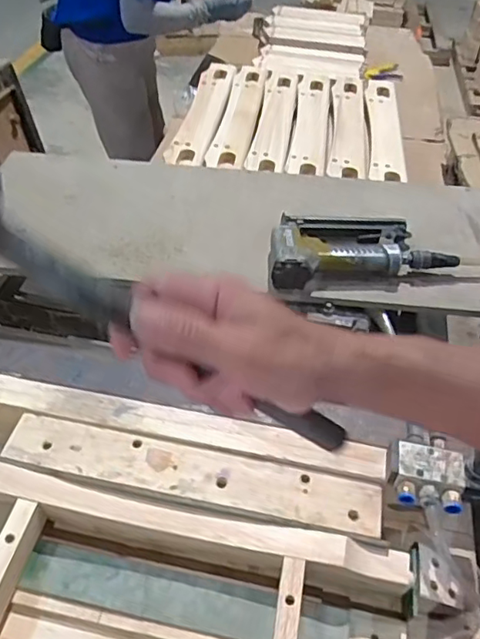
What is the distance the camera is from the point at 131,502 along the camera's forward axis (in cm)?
57.4

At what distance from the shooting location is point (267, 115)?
3.780ft

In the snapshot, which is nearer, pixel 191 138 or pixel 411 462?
pixel 411 462

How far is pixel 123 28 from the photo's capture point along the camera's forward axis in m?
1.567

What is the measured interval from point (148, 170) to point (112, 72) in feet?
3.268

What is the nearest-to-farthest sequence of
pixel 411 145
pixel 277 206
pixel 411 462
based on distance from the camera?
pixel 411 462 < pixel 277 206 < pixel 411 145

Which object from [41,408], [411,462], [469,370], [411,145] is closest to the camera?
[469,370]

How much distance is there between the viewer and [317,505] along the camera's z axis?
1.883 feet

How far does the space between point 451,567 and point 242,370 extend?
40.9 centimetres

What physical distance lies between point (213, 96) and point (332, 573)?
3.334 ft

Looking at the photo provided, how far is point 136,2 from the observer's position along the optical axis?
58.61 inches

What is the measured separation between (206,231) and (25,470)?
40.5 cm

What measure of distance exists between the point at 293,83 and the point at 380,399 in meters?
1.093

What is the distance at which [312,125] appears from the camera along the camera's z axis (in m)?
1.143

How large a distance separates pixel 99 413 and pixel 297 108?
845mm

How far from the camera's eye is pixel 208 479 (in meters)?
0.590

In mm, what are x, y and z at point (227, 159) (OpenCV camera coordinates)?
(-24, -307, 1058)

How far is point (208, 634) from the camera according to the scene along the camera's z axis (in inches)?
21.18

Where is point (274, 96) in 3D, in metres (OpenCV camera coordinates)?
(0.078, -0.498, 1.221)

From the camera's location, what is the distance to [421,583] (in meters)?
0.556

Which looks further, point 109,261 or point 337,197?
point 337,197

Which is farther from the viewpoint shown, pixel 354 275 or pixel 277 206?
pixel 277 206

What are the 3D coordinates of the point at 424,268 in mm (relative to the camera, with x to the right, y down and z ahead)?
(242, -68, 729)
